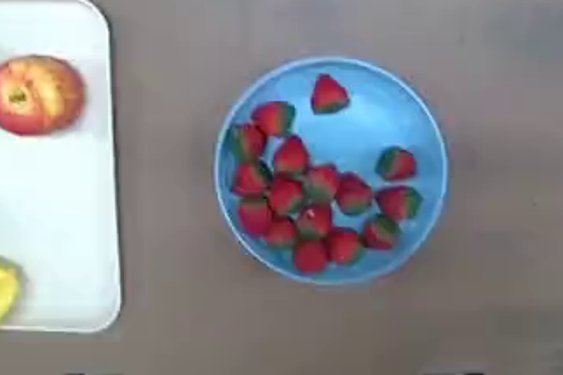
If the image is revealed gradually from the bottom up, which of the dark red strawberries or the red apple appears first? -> the dark red strawberries
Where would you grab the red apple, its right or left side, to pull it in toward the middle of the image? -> right
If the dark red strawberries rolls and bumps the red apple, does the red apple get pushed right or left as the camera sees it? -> left
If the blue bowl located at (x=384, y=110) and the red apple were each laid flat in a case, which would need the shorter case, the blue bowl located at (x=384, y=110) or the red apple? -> the red apple
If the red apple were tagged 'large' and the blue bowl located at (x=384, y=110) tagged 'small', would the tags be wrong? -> yes
